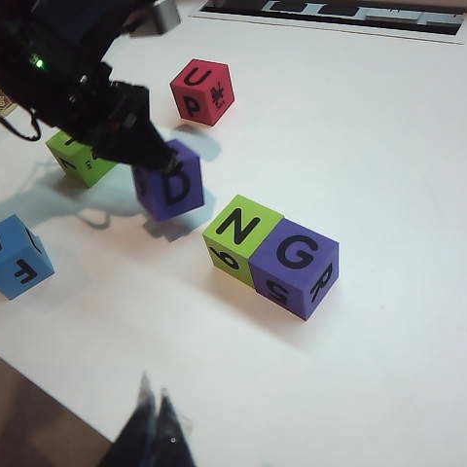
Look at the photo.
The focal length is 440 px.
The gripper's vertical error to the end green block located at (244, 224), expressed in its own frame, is 10.5 cm down.
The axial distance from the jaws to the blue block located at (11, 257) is 27.5 cm.
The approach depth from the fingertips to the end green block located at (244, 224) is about 25.5 cm.
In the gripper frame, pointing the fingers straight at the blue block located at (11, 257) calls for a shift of 17.0 cm to the left and 15.5 cm down.
